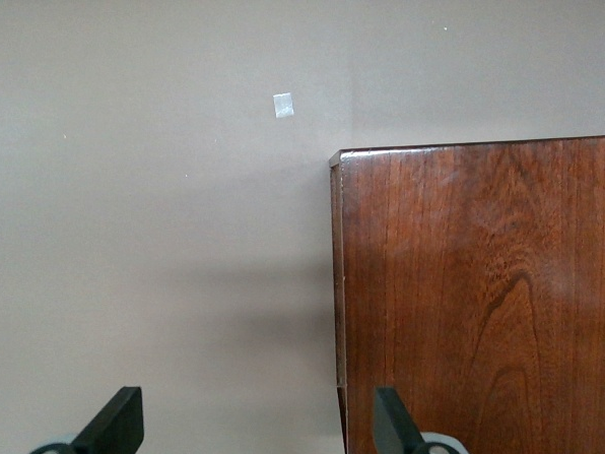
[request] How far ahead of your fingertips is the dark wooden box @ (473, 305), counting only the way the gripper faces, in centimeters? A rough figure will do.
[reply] 19 cm
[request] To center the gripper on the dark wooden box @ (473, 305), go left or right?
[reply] Right
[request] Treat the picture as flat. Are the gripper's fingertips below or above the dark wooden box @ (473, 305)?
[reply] Below
